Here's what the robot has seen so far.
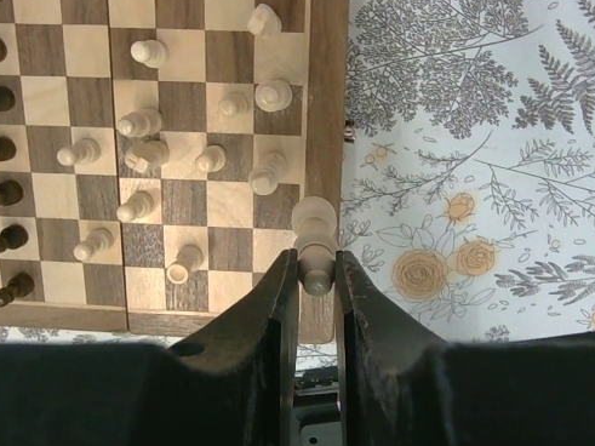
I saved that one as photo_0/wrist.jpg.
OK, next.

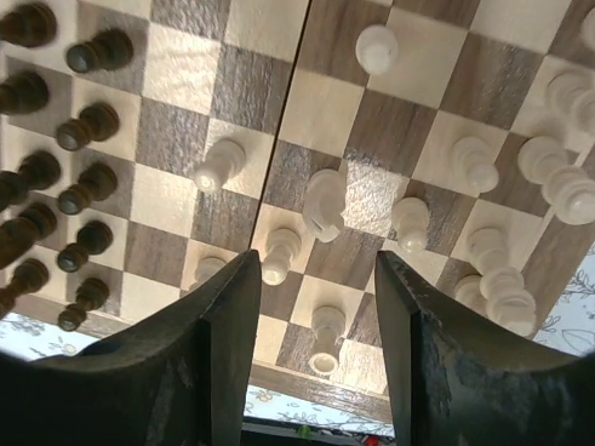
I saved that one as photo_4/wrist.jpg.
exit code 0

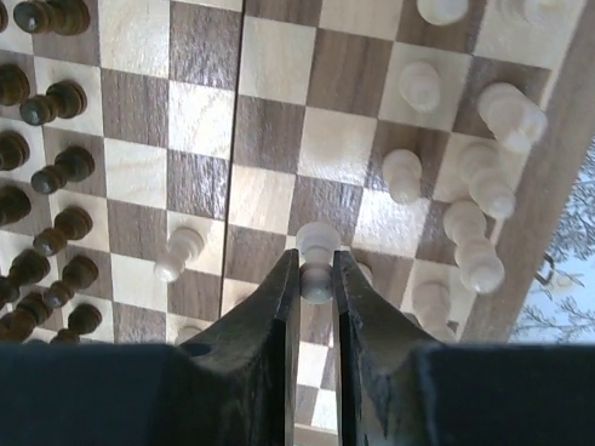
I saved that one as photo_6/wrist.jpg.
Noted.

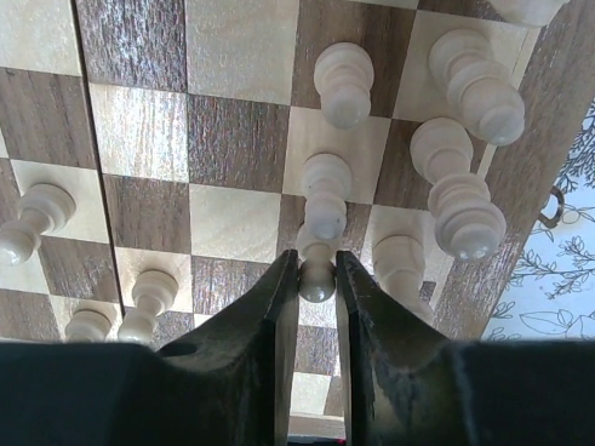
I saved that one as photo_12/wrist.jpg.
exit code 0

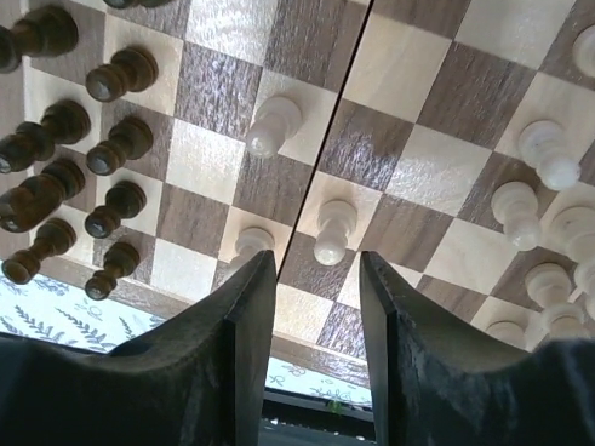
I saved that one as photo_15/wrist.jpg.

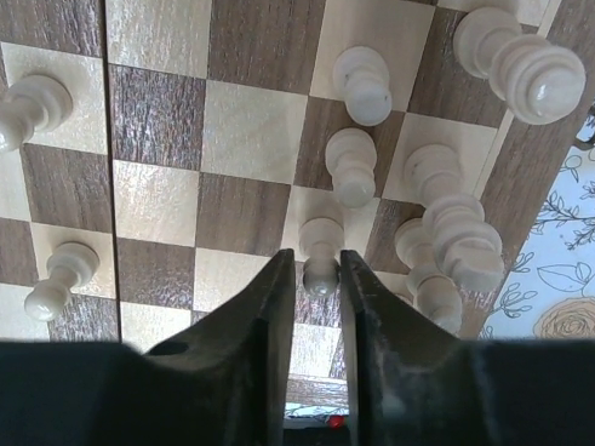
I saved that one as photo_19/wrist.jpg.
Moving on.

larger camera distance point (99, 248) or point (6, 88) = Point (99, 248).
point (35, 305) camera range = 151 mm.
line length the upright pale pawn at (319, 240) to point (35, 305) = 91 mm.
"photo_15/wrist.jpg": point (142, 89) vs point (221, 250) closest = Point (142, 89).
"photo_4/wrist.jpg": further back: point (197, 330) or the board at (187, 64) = The board at (187, 64).
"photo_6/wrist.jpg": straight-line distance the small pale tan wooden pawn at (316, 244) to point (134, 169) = 110 mm.
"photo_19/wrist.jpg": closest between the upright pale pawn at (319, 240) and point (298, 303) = The upright pale pawn at (319, 240).
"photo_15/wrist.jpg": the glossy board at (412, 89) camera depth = 160 mm.
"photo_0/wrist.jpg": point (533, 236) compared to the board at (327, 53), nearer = The board at (327, 53).
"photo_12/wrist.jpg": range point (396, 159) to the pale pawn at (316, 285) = 45 mm.
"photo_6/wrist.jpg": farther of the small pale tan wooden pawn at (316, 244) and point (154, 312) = Point (154, 312).
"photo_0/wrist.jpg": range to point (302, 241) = 154 mm.
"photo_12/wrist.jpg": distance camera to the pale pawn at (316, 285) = 138 mm.
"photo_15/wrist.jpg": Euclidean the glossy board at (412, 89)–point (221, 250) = 109 mm.
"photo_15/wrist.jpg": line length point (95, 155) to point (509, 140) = 147 mm.
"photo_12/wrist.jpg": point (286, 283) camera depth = 115 mm.
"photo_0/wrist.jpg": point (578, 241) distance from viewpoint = 324 mm.
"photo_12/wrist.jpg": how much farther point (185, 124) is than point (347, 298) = 38 mm.
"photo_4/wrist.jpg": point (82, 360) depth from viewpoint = 67 mm.
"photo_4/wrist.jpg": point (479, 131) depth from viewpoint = 183 mm.
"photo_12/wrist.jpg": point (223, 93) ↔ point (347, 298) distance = 69 mm.
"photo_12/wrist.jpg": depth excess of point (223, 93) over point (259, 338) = 54 mm.
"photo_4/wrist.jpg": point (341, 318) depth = 234 mm.
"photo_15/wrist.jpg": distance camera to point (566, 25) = 140 mm.
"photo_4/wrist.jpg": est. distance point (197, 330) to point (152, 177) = 142 mm.
